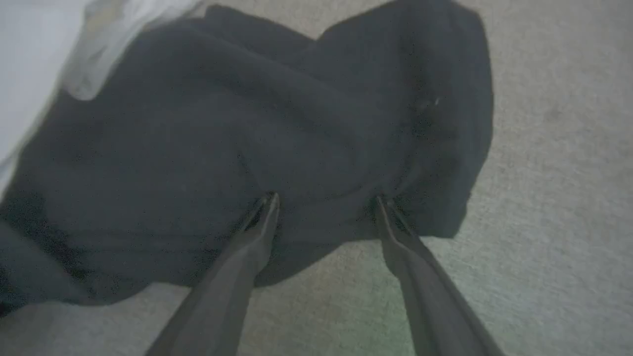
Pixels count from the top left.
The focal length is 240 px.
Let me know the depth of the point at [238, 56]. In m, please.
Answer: 0.109 m
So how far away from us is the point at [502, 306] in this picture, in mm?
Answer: 94 mm
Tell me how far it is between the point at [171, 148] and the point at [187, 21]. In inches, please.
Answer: 2.7 in
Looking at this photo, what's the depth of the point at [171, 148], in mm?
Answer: 110 mm
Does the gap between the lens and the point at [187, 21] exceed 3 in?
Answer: yes
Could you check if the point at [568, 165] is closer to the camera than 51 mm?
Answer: no
